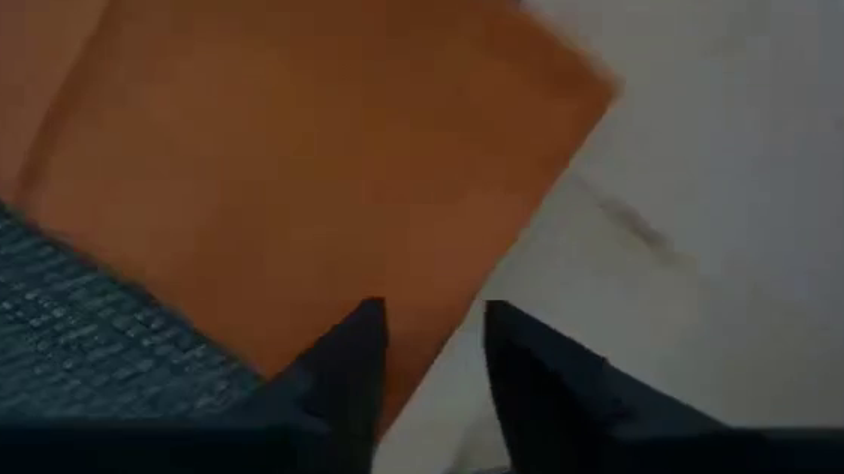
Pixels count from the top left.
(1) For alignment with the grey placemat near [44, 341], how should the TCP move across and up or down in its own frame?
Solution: Left 4.9 in; down 1.3 in.
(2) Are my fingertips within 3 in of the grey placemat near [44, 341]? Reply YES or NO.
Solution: NO.
